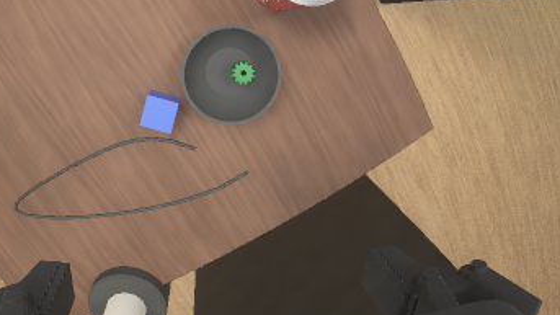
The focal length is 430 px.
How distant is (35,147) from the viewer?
0.384 meters

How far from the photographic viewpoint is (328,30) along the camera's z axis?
1.311 feet

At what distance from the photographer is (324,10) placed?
39.3 centimetres

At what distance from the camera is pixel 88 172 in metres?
0.402

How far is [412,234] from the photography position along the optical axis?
859 millimetres

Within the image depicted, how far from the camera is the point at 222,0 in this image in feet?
1.228
